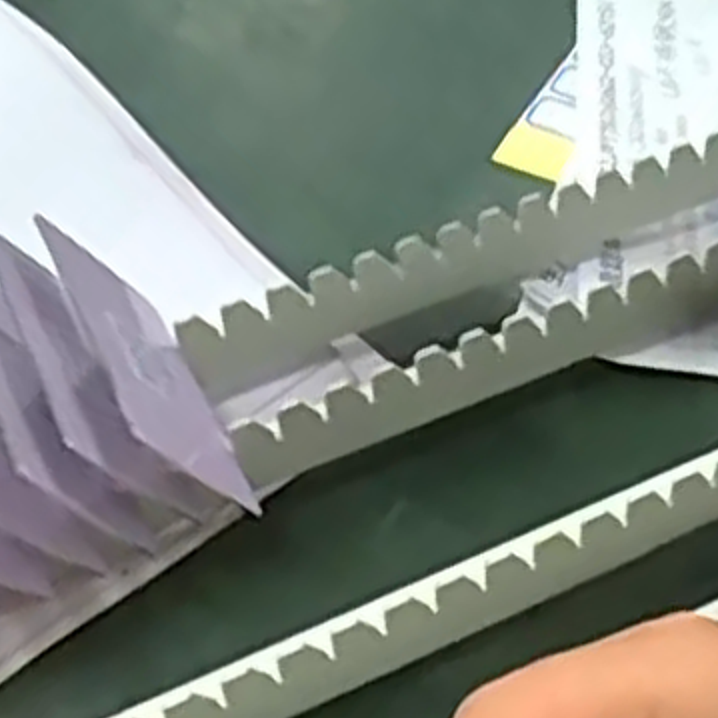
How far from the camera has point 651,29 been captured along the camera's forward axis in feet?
1.739

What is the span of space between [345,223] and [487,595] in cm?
17.7

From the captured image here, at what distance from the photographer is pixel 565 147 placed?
496 mm

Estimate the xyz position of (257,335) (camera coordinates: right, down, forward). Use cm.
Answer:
(-2.9, -0.7, 39.8)

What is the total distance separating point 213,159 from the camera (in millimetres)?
491

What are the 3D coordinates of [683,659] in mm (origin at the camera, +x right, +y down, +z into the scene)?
(60, 56, 242)

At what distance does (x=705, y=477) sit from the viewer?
34.6 cm

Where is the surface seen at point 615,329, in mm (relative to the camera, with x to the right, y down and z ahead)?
(77, -9, 396)

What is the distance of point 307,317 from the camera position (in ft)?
1.320

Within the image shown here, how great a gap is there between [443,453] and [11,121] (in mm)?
194

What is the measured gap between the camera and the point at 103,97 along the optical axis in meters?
0.490

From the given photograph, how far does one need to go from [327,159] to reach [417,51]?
0.074 metres

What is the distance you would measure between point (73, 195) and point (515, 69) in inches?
6.94

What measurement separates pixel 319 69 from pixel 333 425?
0.200 m

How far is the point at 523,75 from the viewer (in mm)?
523

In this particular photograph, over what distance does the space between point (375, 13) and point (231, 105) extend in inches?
3.18

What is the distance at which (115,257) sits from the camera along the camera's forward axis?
46.3 centimetres

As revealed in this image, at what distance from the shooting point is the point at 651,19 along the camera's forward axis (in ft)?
1.759
